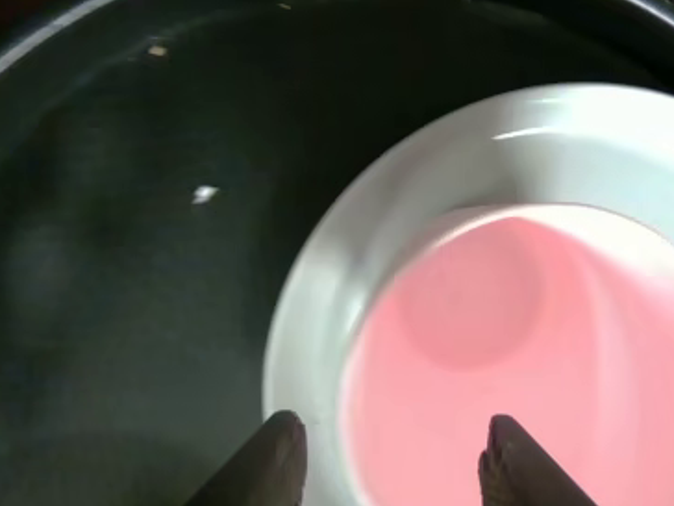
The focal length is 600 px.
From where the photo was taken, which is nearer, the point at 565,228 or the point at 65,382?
the point at 565,228

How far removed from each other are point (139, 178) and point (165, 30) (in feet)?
0.151

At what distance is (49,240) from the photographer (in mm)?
198

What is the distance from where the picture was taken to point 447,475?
20.5 cm

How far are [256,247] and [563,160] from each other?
10.1 cm

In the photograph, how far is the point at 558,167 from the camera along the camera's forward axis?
18.2cm

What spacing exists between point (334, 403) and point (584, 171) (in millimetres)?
109

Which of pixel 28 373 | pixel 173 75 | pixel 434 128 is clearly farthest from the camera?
pixel 28 373

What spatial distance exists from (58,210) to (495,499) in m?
0.164

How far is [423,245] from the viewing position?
182 millimetres

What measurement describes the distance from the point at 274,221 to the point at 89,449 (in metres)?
0.100

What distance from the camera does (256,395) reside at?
207 millimetres

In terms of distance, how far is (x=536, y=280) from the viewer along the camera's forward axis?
19.0 cm

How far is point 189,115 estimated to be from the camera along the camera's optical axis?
189 mm

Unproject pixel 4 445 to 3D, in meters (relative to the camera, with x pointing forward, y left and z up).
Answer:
(0.212, 0.110, -0.064)

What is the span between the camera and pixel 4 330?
0.204m

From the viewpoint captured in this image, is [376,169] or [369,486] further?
[369,486]

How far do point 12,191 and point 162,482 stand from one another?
108 mm

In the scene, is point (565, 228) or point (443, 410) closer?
point (565, 228)

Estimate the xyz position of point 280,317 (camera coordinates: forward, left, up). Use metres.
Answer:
(0.179, 0.016, -0.019)

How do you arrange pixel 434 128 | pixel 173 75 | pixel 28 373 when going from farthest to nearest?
pixel 28 373 > pixel 173 75 > pixel 434 128

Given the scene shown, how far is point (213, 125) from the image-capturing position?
19.0 centimetres

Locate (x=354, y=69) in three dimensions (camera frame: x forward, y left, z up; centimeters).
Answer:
(18.5, -0.6, 5.7)
